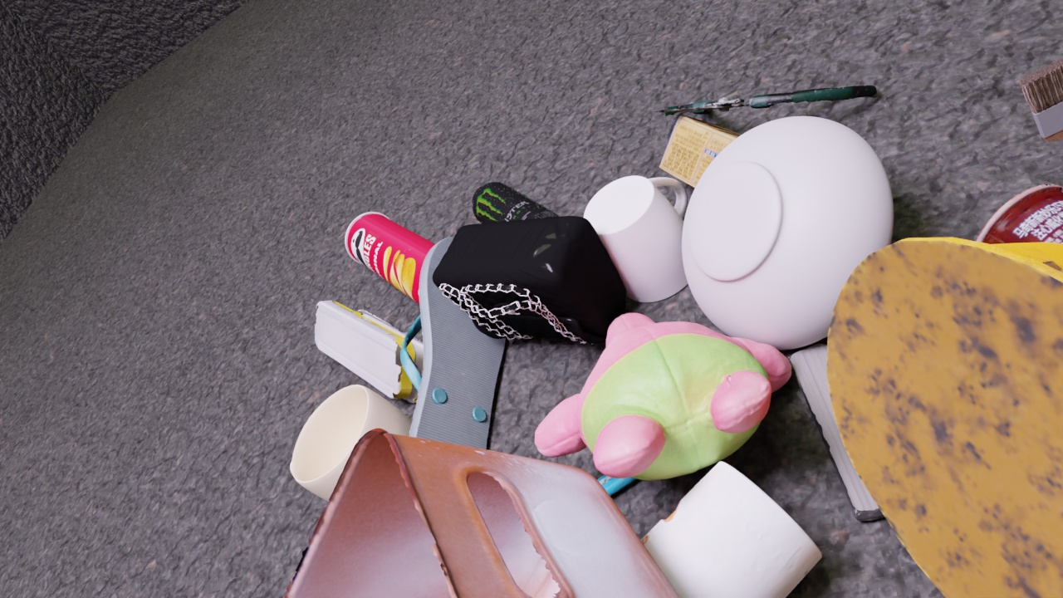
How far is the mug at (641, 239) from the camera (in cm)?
68.2
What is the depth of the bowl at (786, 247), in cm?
56.4
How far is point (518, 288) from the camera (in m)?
0.617
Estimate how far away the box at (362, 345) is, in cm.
83.7
